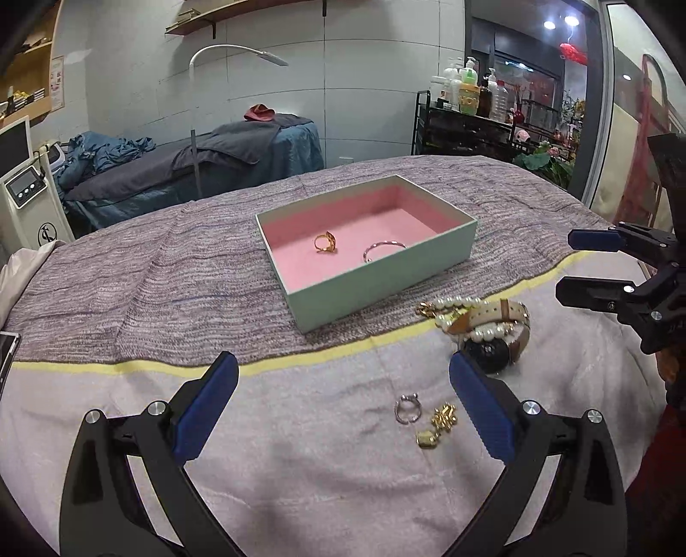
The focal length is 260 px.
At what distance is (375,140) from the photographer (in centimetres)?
130.0

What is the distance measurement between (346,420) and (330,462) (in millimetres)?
32

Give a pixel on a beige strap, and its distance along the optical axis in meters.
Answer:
(491, 312), 0.148 meters

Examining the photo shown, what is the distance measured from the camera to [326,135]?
1.316 m

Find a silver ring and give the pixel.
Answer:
(407, 409)

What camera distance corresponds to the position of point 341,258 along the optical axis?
290 mm

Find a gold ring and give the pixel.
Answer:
[325,244]

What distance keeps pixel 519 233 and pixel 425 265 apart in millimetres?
182

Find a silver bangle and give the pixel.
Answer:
(383, 249)

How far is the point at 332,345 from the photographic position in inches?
8.13

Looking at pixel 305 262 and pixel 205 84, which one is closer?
pixel 305 262

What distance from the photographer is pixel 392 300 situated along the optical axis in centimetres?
23.7

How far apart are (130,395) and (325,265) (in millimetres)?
235

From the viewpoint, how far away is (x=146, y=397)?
15.0 centimetres

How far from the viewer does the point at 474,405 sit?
0.080 m

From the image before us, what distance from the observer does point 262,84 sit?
3.760ft

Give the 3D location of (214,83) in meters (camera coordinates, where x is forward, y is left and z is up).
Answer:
(1.137, 0.774, 1.172)

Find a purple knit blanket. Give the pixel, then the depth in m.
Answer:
[171, 274], 0.276 m

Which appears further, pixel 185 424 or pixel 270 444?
pixel 270 444

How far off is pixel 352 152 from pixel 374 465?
1479 mm

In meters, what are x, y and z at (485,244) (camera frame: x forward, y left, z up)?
(0.287, -0.174, 0.040)

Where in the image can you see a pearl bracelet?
(454, 306)

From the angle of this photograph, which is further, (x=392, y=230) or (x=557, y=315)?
(x=392, y=230)
